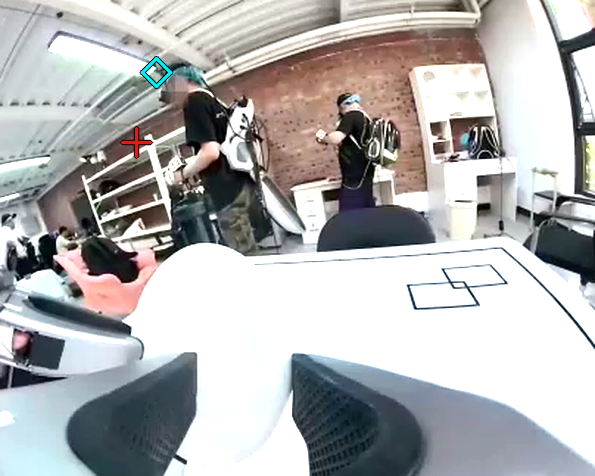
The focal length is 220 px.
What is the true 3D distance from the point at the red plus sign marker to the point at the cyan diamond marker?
approx. 150 centimetres
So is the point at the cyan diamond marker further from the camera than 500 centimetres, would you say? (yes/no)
no
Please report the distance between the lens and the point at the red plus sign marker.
approx. 319 centimetres
